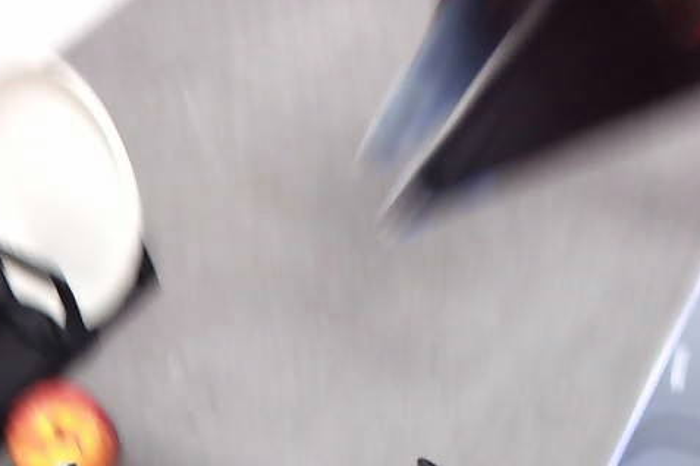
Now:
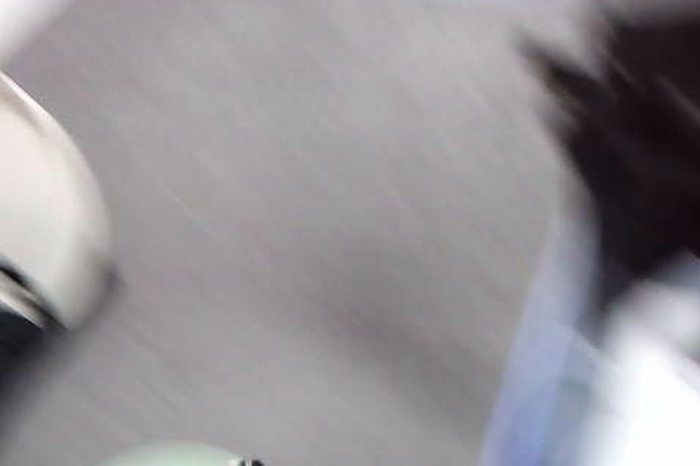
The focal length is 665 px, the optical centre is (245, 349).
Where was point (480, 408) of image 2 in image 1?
out of view
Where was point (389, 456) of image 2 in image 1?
out of view
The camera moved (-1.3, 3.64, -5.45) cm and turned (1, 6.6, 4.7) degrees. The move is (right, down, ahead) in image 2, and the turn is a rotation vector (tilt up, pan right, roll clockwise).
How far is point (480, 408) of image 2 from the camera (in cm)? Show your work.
In image 1: out of view, so can't triangulate
Estimated depth ~ 48.2 cm
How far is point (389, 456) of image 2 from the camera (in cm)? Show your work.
In image 1: out of view, so can't triangulate
Estimated depth ~ 47.1 cm
